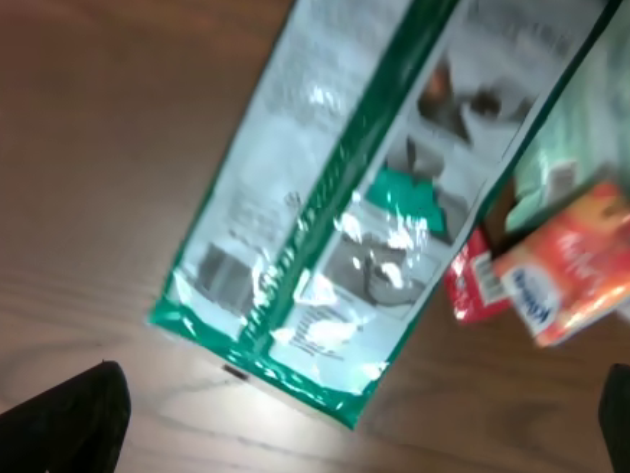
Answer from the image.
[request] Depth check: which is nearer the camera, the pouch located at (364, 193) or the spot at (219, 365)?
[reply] The pouch located at (364, 193)
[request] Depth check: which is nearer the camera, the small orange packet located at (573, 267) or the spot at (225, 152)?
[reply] The small orange packet located at (573, 267)
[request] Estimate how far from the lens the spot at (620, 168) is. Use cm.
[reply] 22 centimeters
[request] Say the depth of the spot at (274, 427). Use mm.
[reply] 304 millimeters
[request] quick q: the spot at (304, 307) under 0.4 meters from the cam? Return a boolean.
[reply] True
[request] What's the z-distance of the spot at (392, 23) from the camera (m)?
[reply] 0.22 meters
